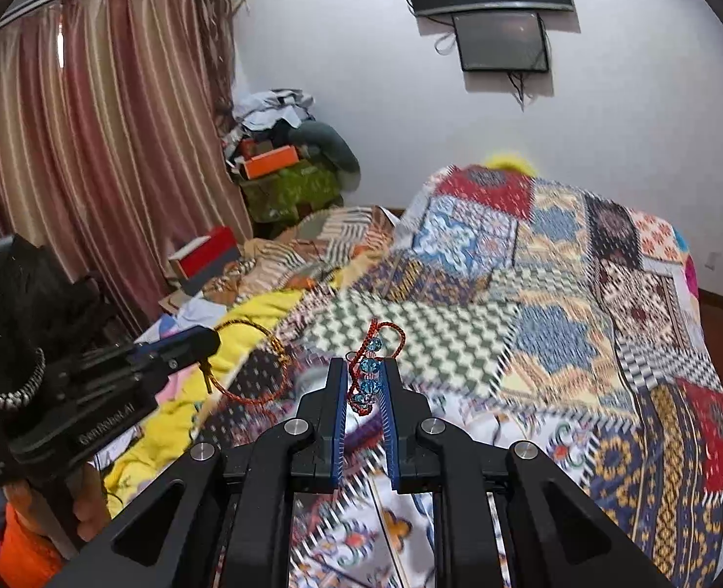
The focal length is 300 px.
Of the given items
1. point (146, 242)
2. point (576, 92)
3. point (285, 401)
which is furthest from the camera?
point (146, 242)

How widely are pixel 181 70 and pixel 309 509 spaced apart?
2.131m

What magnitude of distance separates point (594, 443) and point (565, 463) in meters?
0.035

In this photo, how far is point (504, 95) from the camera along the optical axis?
102.9 centimetres

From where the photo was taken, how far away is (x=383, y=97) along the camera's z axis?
1339mm

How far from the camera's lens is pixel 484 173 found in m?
0.698

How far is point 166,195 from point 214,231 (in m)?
0.635

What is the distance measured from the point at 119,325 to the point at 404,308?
1.736 meters

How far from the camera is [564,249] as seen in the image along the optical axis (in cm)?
51.1

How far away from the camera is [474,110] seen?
3.783 ft

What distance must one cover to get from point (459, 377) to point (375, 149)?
5.126 ft

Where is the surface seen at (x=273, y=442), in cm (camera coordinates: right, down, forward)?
(-2.3, 3.8, 6.9)

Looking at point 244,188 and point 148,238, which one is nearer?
point 148,238

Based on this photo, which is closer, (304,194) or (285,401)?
(285,401)

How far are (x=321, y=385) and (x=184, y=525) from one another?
0.283 meters

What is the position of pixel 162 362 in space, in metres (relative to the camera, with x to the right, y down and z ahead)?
(-0.107, 0.037, 0.135)

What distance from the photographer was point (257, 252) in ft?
3.327

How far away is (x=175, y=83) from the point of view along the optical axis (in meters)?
1.221

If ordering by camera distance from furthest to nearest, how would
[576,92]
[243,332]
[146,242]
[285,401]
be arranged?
1. [146,242]
2. [576,92]
3. [243,332]
4. [285,401]

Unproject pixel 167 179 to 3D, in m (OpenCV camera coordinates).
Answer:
(-1.121, -0.661, 1.399)

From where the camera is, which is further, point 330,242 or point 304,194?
point 304,194

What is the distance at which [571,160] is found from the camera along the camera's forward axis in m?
1.028

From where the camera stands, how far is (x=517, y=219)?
0.609 meters
